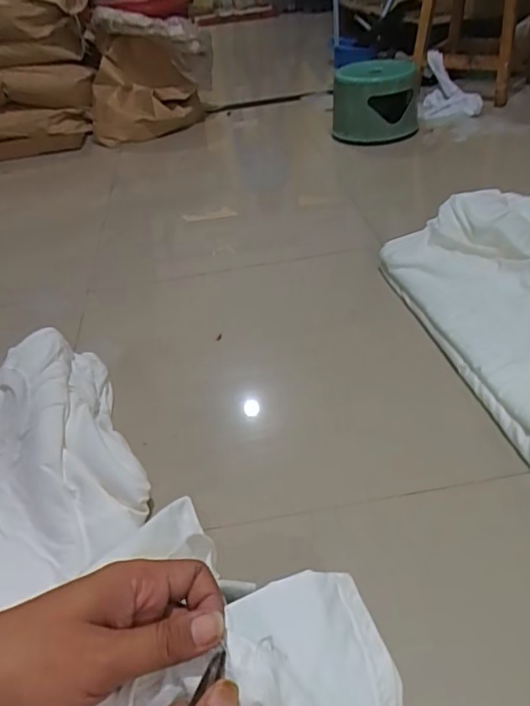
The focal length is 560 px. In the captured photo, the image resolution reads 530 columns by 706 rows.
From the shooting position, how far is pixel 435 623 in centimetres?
55.4

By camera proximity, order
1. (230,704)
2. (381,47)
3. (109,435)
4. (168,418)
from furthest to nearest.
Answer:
1. (381,47)
2. (168,418)
3. (109,435)
4. (230,704)

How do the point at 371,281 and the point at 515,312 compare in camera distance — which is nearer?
the point at 515,312

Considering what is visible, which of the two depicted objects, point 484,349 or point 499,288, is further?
point 499,288

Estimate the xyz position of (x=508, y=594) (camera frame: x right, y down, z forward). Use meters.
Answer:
(0.240, 0.237, 0.549)

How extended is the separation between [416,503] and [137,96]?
5.227 feet

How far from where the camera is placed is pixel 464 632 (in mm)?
540

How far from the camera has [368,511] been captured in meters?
0.643

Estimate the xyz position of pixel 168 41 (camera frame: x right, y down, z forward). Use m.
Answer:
(-0.277, -0.898, 1.609)

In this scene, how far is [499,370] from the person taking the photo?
0.740 metres

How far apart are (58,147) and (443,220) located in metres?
1.384

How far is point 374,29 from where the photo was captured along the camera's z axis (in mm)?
2110

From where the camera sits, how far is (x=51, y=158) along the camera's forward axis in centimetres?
180.4

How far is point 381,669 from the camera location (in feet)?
1.265

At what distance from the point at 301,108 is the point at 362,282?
1191mm

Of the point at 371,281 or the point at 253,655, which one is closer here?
the point at 253,655

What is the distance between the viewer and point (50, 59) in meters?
1.698

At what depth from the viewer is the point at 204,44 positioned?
1667 mm

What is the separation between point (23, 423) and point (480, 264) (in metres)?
0.742

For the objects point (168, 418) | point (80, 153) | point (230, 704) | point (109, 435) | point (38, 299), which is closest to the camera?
point (230, 704)

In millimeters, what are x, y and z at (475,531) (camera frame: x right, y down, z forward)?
(227, 192, 602)

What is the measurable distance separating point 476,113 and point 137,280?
1.180 meters

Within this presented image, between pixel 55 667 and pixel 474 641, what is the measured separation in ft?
1.367
